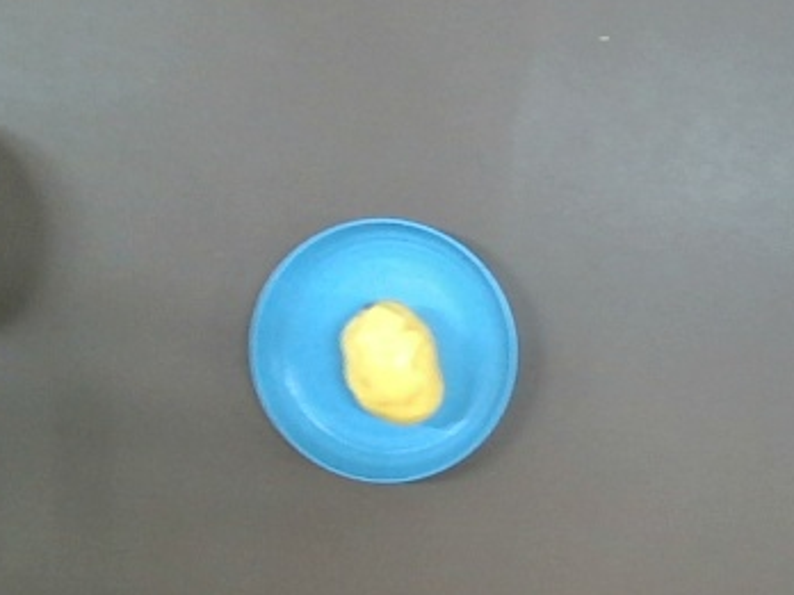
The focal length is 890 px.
If a slot were just wide enough for the blue plate seen at x=359, y=263 to pass through, could the yellow potato seen at x=389, y=347 pass through it too?
a. no
b. yes
b.

In a largest-first ranking, would it be wrong to place the blue plate seen at x=359, y=263 behind the yellow potato seen at x=389, y=347?
a. yes
b. no
a.

